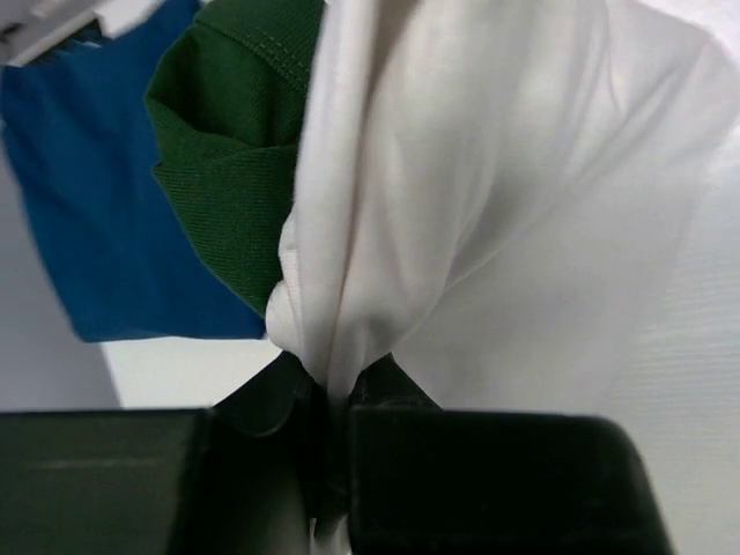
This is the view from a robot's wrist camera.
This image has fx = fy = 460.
Measure the straight-line distance from the surface at x=65, y=405 to the surface at x=76, y=189.
Answer: 0.20 m
Depth to the surface at x=65, y=405, please.
Answer: 0.41 m
Looking at this photo, what's the depth of the surface at x=27, y=74?
Answer: 0.34 m
Range to the surface at x=288, y=108?
Answer: 0.14 m
Compare the depth of the surface at x=76, y=189 and the surface at x=674, y=501; which is closer to the camera?
Answer: the surface at x=674, y=501
what depth is the surface at x=426, y=80 at
Answer: 0.15 m
